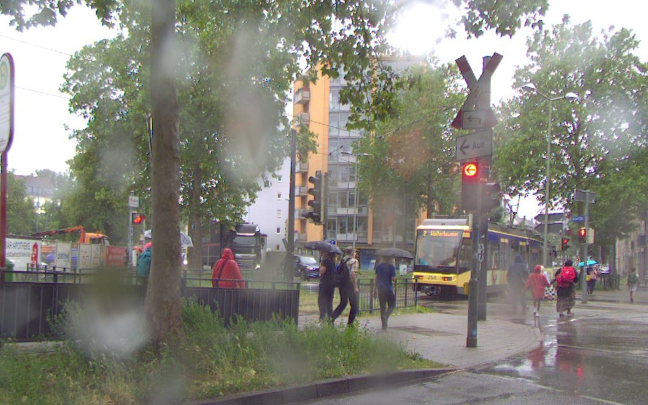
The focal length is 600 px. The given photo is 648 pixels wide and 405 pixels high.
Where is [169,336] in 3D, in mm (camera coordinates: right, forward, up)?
(-1754, 6619, -1459)

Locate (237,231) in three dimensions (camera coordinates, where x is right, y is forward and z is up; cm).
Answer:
(-658, 4555, -208)

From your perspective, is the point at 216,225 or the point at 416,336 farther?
the point at 216,225

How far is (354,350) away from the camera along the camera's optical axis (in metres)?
8.22

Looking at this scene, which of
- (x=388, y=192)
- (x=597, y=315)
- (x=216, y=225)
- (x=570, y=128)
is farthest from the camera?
(x=388, y=192)

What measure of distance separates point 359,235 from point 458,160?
56.9 m

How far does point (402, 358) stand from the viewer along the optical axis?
8.56 m

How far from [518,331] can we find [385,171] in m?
44.3

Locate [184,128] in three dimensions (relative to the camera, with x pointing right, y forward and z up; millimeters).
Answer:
(-6036, 25843, 3078)

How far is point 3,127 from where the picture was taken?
691cm

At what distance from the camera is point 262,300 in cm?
1056

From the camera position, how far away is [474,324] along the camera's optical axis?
13.7 meters

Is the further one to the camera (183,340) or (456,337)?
(456,337)

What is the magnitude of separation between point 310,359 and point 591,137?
119ft

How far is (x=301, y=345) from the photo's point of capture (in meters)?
8.18

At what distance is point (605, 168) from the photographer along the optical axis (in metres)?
36.9

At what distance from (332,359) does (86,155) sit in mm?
23014

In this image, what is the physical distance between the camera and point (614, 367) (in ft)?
29.7

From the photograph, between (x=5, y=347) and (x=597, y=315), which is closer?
(x=5, y=347)

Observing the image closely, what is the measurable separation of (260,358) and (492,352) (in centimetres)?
442

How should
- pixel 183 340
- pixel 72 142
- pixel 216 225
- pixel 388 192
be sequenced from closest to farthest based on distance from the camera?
pixel 183 340, pixel 72 142, pixel 216 225, pixel 388 192

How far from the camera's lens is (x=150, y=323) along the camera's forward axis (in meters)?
6.68

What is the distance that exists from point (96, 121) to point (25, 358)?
20.7 metres
